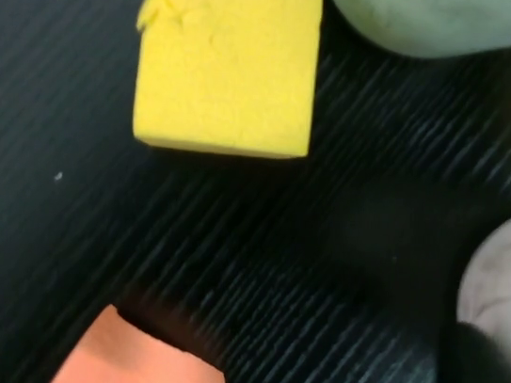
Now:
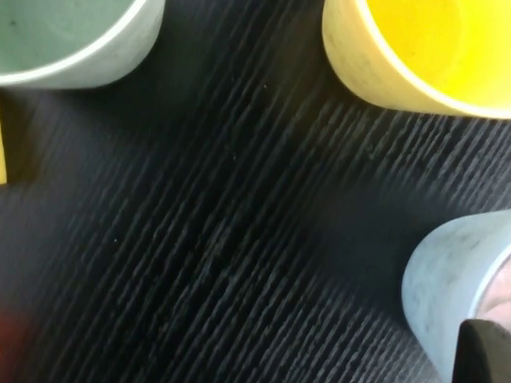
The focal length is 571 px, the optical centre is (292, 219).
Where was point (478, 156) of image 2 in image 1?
out of view
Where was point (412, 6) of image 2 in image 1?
out of view
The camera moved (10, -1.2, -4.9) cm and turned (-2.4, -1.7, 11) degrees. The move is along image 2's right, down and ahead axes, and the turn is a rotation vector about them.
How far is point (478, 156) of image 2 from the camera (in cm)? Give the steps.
Same point in image 1: out of view, so can't triangulate
Depth ≈ 23.0 cm
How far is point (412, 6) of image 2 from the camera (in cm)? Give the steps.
Same point in image 1: out of view, so can't triangulate
Depth ≈ 21.5 cm
